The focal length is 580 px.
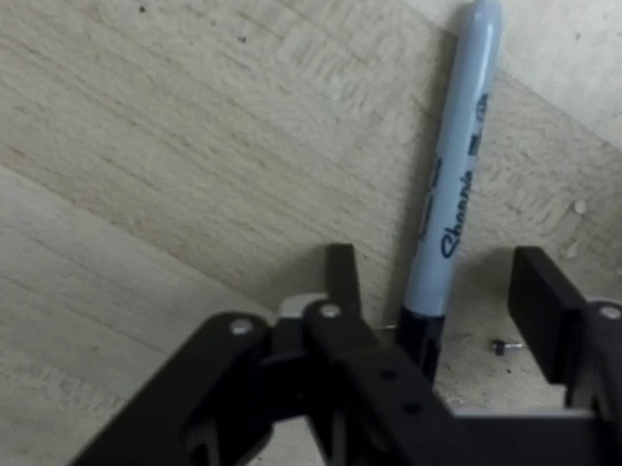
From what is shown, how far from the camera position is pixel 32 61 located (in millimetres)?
154

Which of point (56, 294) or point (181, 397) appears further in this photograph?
point (56, 294)

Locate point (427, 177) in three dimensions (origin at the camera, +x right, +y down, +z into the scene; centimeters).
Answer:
(3.3, -1.6, 16.6)

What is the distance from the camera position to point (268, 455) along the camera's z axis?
7.39 inches

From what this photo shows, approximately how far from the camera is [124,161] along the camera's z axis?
0.527 feet

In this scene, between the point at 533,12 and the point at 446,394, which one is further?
the point at 446,394

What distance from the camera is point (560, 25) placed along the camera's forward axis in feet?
0.52

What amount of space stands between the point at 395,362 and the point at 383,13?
0.324 feet

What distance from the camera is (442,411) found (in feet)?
0.29

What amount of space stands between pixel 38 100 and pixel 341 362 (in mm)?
110

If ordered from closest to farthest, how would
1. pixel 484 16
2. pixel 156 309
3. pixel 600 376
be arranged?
1. pixel 600 376
2. pixel 484 16
3. pixel 156 309

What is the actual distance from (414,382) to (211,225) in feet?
0.29

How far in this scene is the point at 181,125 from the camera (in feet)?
0.52

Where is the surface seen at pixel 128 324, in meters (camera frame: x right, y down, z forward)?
(-0.053, 0.027, 0.172)

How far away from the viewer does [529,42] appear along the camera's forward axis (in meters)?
0.16

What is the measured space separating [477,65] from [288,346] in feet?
0.29

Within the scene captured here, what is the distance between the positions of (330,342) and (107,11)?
0.10 meters

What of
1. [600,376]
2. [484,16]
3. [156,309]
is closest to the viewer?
[600,376]

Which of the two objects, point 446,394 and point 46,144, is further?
point 446,394

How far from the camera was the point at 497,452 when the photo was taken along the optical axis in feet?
0.29

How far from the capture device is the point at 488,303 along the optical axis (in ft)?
0.58

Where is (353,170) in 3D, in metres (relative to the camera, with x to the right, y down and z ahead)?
(0.012, -0.018, 0.165)

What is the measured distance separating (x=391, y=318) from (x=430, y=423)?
92 millimetres
